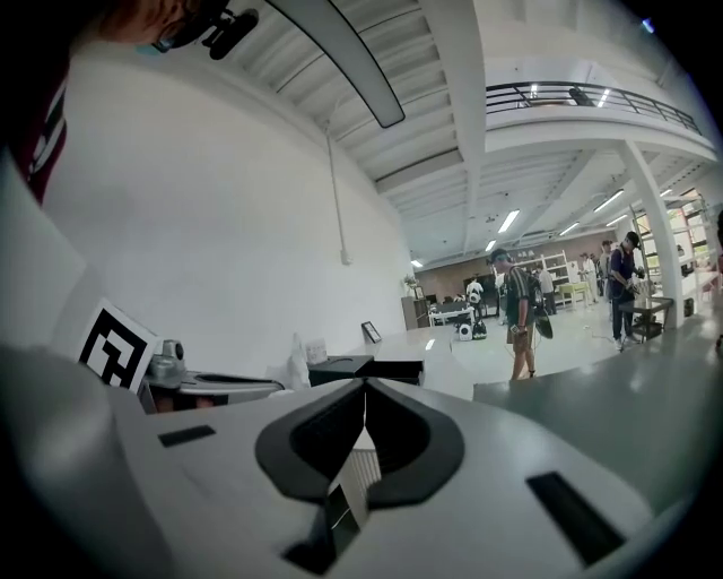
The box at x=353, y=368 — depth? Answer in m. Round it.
Roughly 0.48 m.
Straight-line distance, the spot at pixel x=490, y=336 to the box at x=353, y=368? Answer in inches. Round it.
Close to 165 in.
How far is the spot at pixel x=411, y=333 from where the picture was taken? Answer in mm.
That's 1240 mm.
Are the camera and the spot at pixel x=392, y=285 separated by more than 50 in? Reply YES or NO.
YES
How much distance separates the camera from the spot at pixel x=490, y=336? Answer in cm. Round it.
Around 335 cm.
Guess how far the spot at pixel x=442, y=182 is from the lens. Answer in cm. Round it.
The spot at pixel x=442, y=182 sits about 217 cm away.
